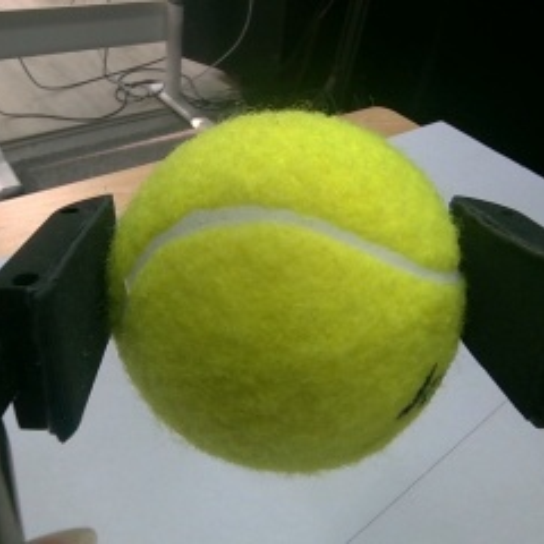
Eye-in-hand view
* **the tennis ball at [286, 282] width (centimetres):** 6.8
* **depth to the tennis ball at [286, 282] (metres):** 0.078
